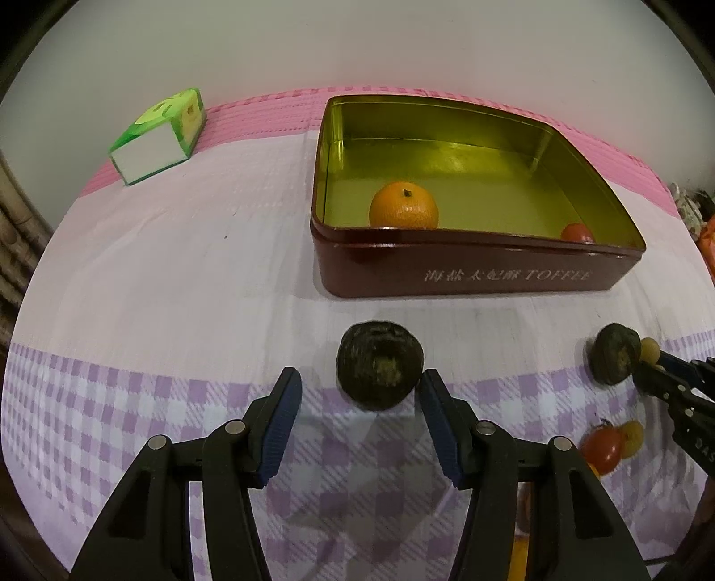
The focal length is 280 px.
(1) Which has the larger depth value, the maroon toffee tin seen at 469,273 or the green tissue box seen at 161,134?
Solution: The green tissue box sits farther back.
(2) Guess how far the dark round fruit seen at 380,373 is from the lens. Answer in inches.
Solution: Around 4.2 inches.
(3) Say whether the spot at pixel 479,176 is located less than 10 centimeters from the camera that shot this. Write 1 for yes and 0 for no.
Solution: 0
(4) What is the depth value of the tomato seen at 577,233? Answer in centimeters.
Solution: The depth is 14.8 centimeters.
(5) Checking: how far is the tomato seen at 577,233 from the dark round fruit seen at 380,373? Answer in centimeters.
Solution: 17.4 centimeters or so.
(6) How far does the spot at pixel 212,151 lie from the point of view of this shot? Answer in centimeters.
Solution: Somewhere near 24.3 centimeters.
